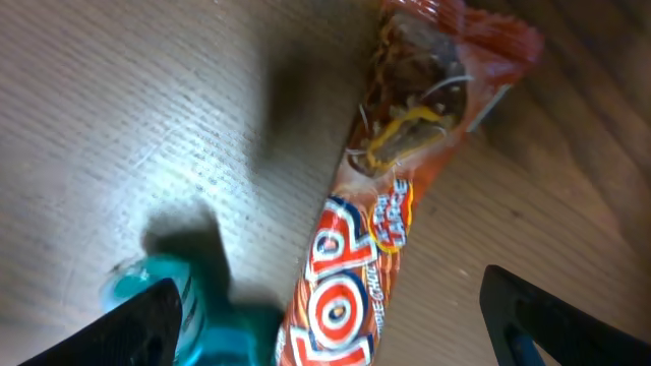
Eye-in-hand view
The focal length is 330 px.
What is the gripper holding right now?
nothing
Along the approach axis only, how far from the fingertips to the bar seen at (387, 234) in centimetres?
Approx. 3.5 cm.
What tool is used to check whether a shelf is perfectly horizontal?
a spirit level
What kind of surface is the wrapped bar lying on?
a wooden surface
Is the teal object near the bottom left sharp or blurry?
blurry
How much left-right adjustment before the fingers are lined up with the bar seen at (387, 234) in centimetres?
2.5 cm right.
